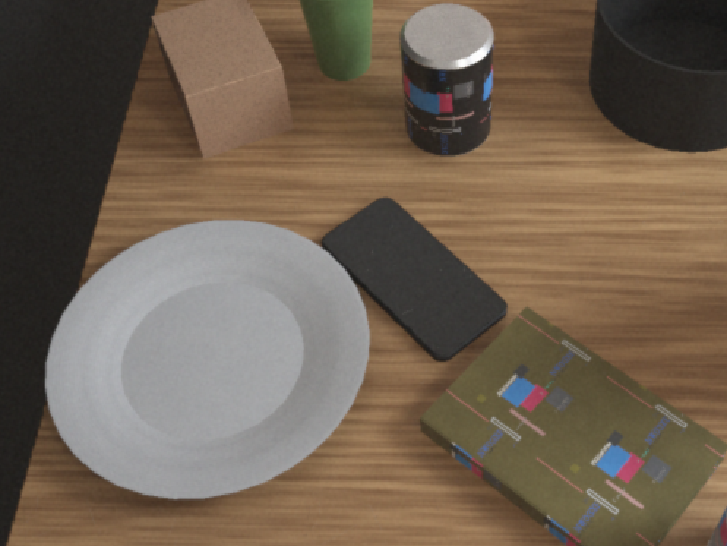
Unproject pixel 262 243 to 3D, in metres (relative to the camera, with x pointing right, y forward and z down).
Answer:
(-0.078, 0.833, -0.023)

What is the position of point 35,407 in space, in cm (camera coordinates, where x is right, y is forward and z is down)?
(-34.5, 115.0, 14.2)

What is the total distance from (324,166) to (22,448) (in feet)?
1.55

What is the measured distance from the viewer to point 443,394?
738 millimetres

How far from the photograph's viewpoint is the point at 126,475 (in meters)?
0.73

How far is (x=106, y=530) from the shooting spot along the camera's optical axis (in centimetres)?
72.4

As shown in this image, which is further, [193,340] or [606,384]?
[193,340]

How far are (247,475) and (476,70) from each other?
1.143ft

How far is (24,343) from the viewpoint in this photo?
3.666ft

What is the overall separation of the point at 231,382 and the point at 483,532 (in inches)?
8.37

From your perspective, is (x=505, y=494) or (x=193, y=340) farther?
(x=193, y=340)

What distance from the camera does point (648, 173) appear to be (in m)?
0.86

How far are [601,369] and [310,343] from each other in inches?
8.45

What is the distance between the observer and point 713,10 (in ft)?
3.08

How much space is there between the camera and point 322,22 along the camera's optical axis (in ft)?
2.91

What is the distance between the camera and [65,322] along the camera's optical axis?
2.628 feet
